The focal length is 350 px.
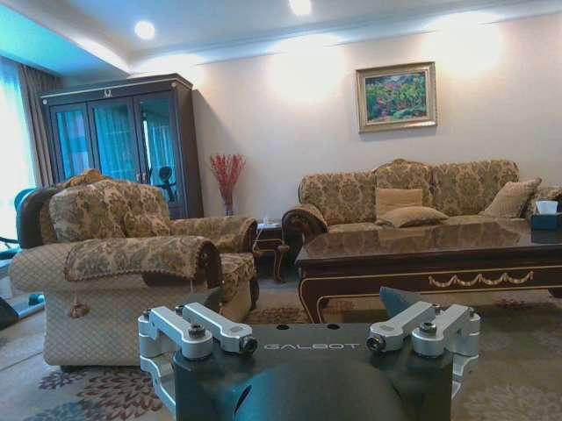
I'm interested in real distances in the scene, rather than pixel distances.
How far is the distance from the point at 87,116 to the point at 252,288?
107.87 inches

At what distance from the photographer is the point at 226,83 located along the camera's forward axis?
3901 millimetres

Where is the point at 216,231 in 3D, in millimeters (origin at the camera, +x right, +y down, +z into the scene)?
(-479, 116, 2472)

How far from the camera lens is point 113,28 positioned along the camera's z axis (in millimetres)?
3422

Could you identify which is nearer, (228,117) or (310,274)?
(310,274)

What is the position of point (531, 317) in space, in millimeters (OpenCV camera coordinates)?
(1449, 598, 2010)

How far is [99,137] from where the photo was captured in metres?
3.755

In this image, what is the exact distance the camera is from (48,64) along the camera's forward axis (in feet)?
12.043

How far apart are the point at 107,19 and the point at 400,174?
3194 mm

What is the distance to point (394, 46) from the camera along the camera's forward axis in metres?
3.625

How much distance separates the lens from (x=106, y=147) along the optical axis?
3.759 m

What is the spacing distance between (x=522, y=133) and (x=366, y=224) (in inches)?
74.75

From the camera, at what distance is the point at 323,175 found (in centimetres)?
357.4

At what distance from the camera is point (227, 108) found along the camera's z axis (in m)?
3.921

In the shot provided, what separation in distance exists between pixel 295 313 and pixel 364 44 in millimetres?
2915

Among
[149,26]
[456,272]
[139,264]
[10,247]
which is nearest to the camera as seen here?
[139,264]

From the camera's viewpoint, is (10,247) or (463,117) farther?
(463,117)

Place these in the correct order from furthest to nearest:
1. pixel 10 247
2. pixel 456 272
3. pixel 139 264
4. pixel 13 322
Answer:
pixel 10 247
pixel 13 322
pixel 456 272
pixel 139 264

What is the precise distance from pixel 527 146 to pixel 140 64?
4.319 meters

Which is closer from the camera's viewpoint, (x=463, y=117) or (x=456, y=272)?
(x=456, y=272)

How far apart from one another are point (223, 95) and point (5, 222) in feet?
8.454

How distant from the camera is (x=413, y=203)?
330.4cm

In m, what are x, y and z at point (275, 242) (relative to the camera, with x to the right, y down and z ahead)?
(-0.074, 0.247, 3.098)
